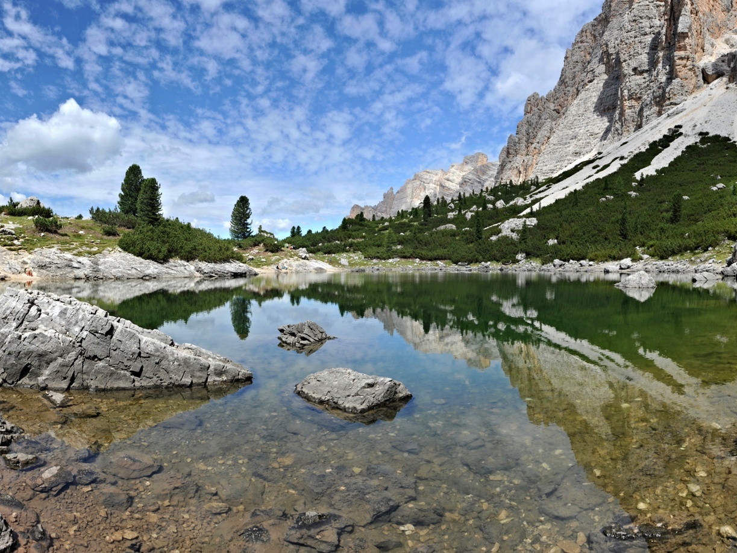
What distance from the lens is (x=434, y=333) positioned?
2040 centimetres

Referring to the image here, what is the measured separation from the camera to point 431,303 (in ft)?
104

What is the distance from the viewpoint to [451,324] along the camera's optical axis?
22338 mm

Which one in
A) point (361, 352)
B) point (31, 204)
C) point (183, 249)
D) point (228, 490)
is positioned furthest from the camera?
point (31, 204)

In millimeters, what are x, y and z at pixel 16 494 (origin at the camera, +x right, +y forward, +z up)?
(-4672, 7961, -3011)

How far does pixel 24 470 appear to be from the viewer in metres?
8.80

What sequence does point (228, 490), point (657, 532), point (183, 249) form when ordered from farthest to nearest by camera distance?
1. point (183, 249)
2. point (228, 490)
3. point (657, 532)

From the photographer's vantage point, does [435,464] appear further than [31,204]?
No

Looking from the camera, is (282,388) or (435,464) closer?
(435,464)

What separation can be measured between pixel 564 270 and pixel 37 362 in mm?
66319

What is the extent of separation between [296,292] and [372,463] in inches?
1439

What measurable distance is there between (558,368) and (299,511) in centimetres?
893

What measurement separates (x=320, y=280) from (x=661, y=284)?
129 ft

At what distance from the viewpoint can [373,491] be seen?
23.6 feet

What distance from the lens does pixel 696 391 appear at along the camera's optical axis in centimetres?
1001

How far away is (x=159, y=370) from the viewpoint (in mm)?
13777

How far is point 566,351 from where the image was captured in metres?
15.2

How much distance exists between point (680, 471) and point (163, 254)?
66.9 meters

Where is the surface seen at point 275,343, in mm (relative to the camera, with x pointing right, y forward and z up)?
(-3168, 19281, -2479)

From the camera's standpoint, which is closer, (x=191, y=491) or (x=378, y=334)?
(x=191, y=491)

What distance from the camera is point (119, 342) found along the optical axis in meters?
14.2

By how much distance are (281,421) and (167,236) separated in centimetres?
6604

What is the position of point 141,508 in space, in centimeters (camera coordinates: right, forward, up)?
(-291, 737, -310)
